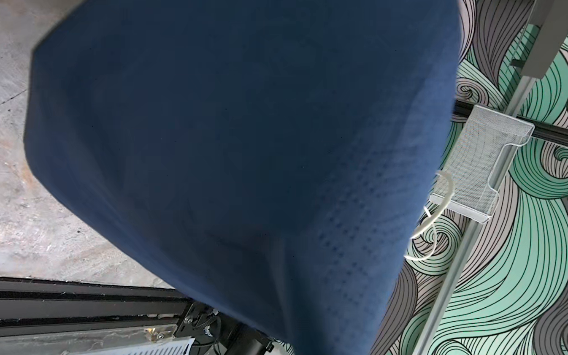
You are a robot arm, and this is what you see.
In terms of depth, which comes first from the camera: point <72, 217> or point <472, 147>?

point <72, 217>

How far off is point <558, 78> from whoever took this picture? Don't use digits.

sixty centimetres

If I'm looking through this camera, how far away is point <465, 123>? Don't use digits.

seventy-four centimetres

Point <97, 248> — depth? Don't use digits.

thirty-seven centimetres

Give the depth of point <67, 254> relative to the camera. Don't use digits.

thirty-five centimetres

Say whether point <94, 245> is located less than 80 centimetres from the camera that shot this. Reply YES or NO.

YES

